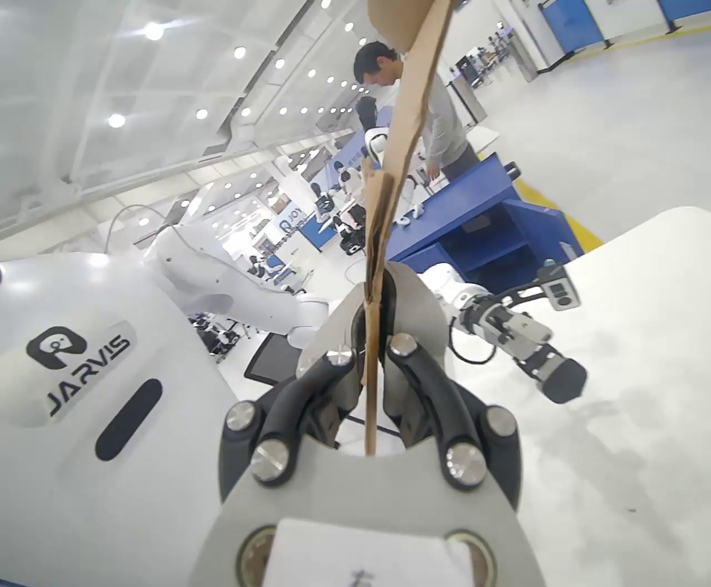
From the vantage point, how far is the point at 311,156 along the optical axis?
19.789 ft

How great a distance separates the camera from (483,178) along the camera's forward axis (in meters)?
1.107

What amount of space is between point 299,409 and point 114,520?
9.83 inches

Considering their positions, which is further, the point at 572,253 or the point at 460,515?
the point at 572,253

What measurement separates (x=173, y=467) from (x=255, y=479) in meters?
0.255

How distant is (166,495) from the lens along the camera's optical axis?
20.5cm

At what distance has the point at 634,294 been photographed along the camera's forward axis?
474 millimetres

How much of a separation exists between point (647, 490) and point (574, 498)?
8.6cm

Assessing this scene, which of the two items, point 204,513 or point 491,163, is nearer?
point 204,513

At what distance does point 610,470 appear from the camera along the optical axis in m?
0.329

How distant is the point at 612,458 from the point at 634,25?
17.183 ft

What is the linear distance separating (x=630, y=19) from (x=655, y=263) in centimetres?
487.8

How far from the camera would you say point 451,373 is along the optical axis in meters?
0.643

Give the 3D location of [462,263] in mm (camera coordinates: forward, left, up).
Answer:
(1223, -437, 65)

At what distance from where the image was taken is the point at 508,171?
1.039 meters

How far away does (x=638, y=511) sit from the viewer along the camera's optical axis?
28.0cm

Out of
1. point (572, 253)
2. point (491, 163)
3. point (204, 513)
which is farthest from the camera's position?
point (491, 163)

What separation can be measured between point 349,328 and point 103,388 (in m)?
0.221

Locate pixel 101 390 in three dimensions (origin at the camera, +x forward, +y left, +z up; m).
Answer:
(0.180, 0.201, -0.085)

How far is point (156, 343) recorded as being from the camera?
0.795 feet

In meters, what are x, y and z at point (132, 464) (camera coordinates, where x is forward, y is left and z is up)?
(0.192, 0.192, -0.151)

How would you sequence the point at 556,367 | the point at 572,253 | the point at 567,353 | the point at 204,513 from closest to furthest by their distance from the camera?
the point at 204,513
the point at 556,367
the point at 567,353
the point at 572,253
